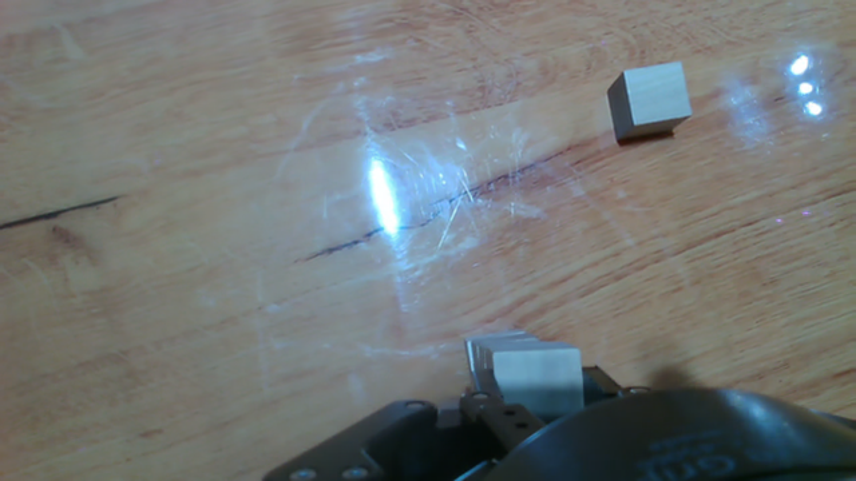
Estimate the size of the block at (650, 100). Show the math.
Physical size: about 4.0 cm
Edge pixels: (610, 108), (687, 93)
Size in pixels = sqrt((687 - 610)^2 + (108 - 93)^2) = 78 px
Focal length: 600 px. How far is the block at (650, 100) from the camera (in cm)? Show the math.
Distance = focal length * physical size / size in pixels = 600 * 4.0 / 78 = 30.8 cm
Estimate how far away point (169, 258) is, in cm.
32.8
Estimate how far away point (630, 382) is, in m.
0.329
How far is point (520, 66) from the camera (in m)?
0.340
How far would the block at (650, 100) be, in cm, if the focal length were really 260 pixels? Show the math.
Distance = focal length * physical size / size in pixels = 260 * 4.0 / 78 = 13.3 cm
